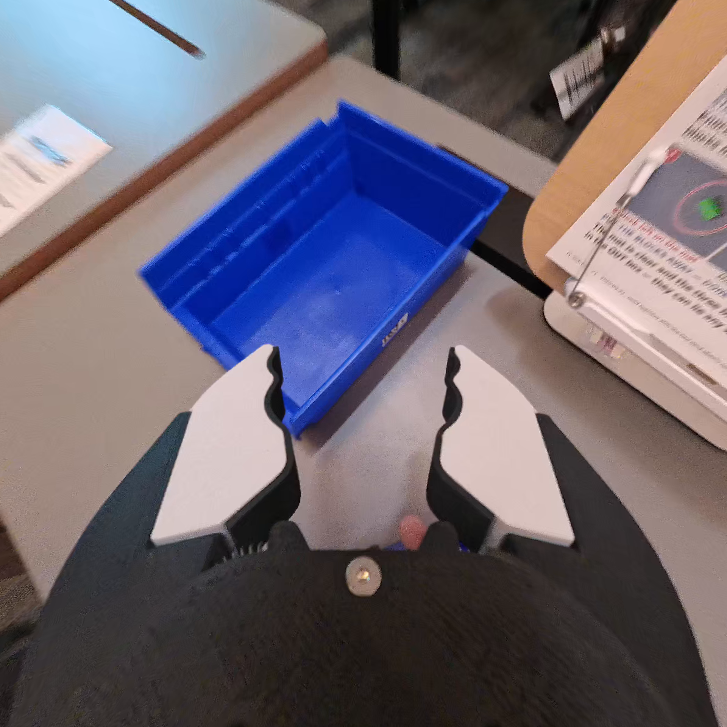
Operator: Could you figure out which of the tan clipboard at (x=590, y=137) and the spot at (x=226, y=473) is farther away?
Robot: The tan clipboard at (x=590, y=137), it's more distant.
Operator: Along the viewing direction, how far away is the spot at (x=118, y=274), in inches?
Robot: The spot at (x=118, y=274) sits about 16.3 inches away.
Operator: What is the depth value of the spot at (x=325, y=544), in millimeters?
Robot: The spot at (x=325, y=544) sits about 292 millimeters away.
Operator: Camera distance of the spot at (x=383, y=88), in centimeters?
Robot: It's roughly 48.3 centimeters from the lens.
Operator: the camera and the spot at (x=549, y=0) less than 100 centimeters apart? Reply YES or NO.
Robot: NO
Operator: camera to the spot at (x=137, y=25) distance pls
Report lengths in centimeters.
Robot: The spot at (x=137, y=25) sits about 56.8 centimeters away.
